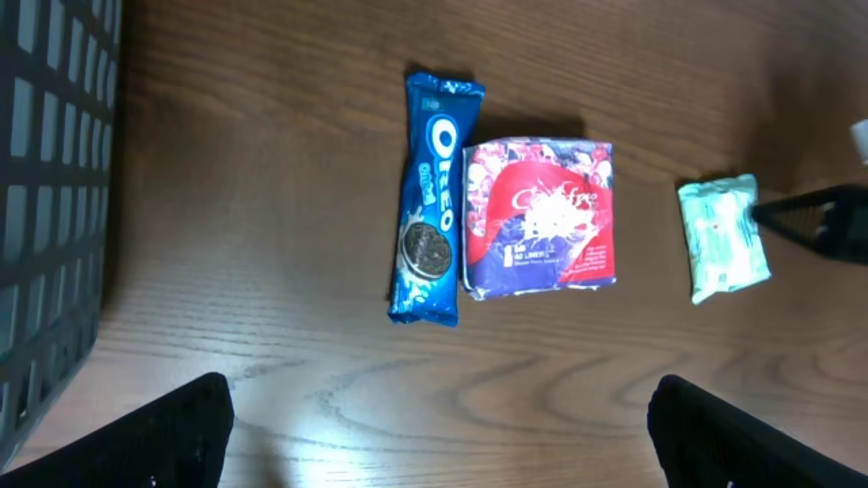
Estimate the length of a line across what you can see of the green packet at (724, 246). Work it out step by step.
Physical span ≈ 12.1 cm
Opposite edges: (715, 181), (731, 290)
Apparent span = √((731 - 715)² + (290 - 181)²) = 110 px
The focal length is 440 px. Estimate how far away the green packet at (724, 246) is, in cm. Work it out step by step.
Distance = focal length × physical span / apparent span = 440 × 12.1 / 110 = 48.4 cm
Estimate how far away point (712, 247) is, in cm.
46.0
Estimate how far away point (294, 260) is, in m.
0.339
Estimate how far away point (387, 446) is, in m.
0.380
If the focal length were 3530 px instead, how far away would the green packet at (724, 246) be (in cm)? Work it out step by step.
Distance = focal length × physical span / apparent span = 3530 × 12.1 / 110 = 388.3 cm
